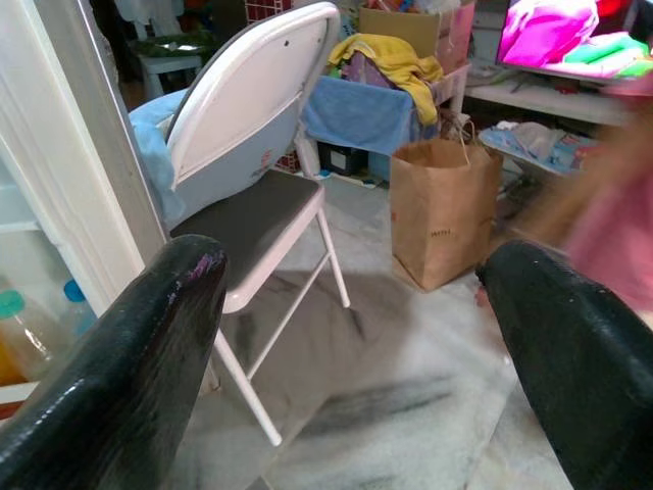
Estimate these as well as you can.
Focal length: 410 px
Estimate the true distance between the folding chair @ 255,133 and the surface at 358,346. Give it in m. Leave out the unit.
0.606
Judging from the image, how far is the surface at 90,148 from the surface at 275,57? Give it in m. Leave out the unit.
0.252
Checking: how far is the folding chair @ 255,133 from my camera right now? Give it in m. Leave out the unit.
0.617
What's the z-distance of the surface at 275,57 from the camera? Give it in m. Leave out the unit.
0.515
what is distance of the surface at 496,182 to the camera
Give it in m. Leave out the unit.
1.071
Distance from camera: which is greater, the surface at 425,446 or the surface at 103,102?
surface at 425,446
